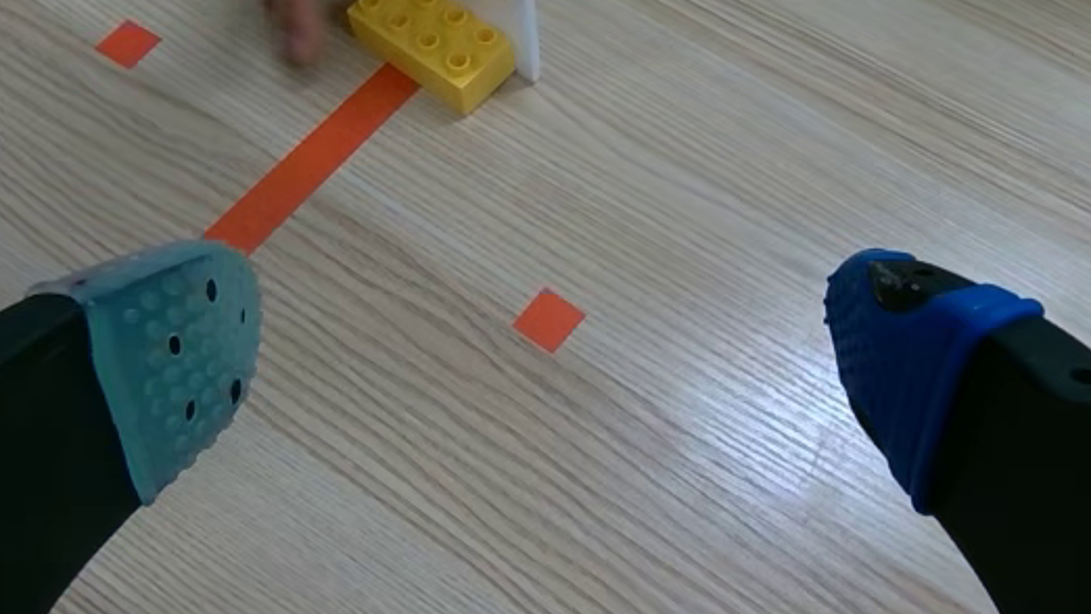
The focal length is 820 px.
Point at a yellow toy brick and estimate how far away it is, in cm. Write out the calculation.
Position in the image: (460, 57)
Endpoints: (407, 74), (456, 4)
Size in pixels = √((456 - 407)² + (74 - 4)²) = 85 px
True size ≈ 3.5 cm
Depth = focal length · true size / size in pixels = 820 · 3.5 / 85 = 33.8 cm
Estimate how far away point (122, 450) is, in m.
0.094
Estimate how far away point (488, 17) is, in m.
0.334
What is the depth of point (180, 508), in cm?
26.2
